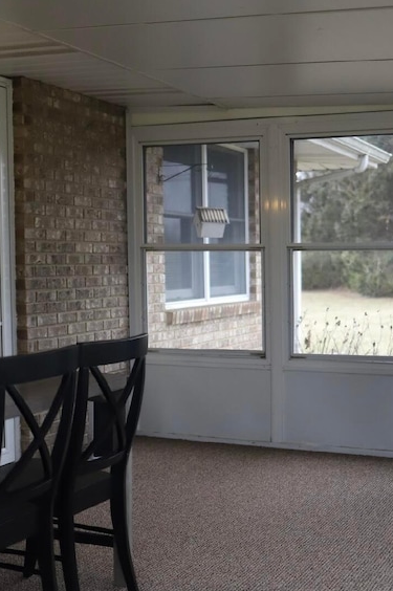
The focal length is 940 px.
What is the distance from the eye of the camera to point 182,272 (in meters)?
6.97

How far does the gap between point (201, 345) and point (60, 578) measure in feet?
10.1

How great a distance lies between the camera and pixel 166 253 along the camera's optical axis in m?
7.02

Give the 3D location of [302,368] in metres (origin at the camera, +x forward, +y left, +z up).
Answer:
(6.57, -0.75, -0.51)

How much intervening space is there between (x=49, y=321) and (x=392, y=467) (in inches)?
95.2

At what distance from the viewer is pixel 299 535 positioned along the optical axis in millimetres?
4600

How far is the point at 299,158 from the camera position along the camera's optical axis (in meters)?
6.60

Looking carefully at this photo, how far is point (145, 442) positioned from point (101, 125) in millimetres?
2309

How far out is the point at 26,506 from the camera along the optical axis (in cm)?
319

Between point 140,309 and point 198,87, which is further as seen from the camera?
point 140,309

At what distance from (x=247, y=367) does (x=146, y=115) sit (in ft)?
6.59

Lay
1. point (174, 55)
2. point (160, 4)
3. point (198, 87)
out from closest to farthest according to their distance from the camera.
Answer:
point (160, 4)
point (174, 55)
point (198, 87)

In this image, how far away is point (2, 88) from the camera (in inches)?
228

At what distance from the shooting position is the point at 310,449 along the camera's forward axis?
656 centimetres

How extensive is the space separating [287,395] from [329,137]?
1828 millimetres

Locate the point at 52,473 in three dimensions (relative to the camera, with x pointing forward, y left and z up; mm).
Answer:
(3265, 502, -621)

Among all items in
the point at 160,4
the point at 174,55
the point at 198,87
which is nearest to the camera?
the point at 160,4

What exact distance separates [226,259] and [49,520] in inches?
150

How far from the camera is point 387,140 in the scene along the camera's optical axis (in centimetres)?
633

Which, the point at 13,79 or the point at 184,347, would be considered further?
the point at 184,347

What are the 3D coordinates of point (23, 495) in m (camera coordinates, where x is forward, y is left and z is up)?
(3.12, 0.58, -0.67)

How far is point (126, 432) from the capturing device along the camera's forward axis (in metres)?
3.66

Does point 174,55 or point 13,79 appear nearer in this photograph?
point 174,55
